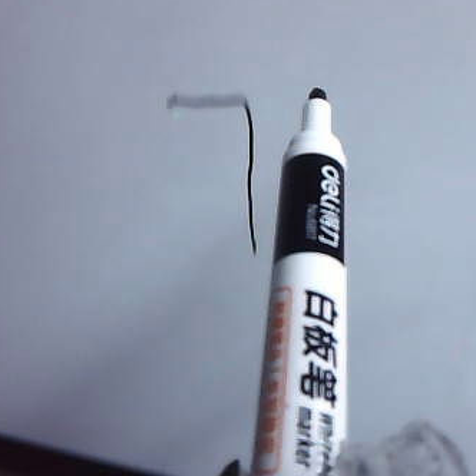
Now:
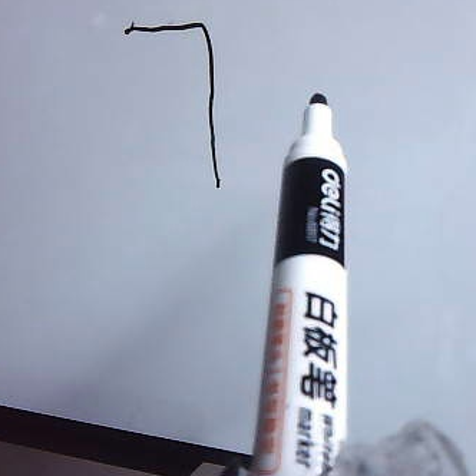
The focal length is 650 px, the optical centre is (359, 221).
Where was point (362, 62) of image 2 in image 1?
[401, 135]
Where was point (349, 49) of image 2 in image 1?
[388, 122]
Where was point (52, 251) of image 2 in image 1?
[89, 302]
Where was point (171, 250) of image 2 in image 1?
[206, 307]
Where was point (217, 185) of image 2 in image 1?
[253, 247]
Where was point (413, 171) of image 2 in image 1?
[451, 242]
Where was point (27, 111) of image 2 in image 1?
[69, 168]
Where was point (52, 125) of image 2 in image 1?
[92, 183]
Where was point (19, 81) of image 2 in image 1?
[61, 140]
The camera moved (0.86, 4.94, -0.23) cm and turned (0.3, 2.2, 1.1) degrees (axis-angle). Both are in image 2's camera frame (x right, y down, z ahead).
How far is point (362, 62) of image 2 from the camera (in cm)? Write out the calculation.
Same point in image 1: (401, 135)
Lens distortion: small
With the camera's turn undone = (401, 135) rotated by (-0.3, -2.2, -1.1) degrees = (374, 138)
Parallax in y = 138 - 62 = 76 px
Pixels from centre = 138 - 221 = -83 px
Depth = (focal length * move down - pixels from centre * move ahead) / parallax = (650 * 4.94 - (-83) * (-0.23)) / 76 = (3211 - 19.09) / 76 = 3191.91 / 76 = 42.0 cm
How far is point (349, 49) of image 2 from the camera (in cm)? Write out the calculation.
Same point in image 1: (388, 122)
Lens distortion: small
With the camera's turn undone = (388, 122) rotated by (-0.3, -2.2, -1.1) degrees = (361, 125)
Parallax in y = 125 - 49 = 76 px
Pixels from centre = 125 - 221 = -96 px
Depth = (focal length * move down - pixels from centre * move ahead) / parallax = (650 * 4.94 - (-96) * (-0.23)) / 76 = (3211 - 22.08) / 76 = 3188.92 / 76 = 42.0 cm
